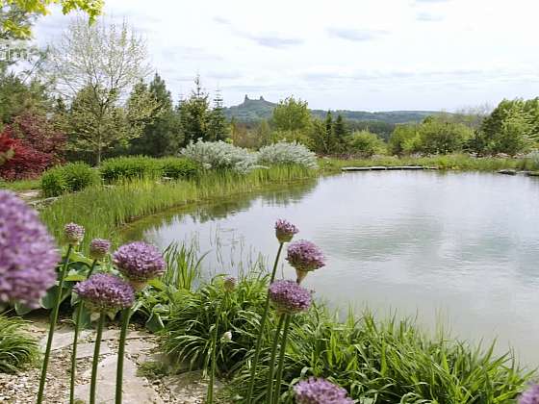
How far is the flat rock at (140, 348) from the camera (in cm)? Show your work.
Edges: (125, 346), (156, 345)
True span ~ 17.3 cm
Apparent span = sqrt((156 - 125)**2 + (346 - 345)**2) = 31 px
Focal length ~ 510 px
Depth = focal length * true span / apparent span = 510 * 17.3 / 31 = 284.6 cm
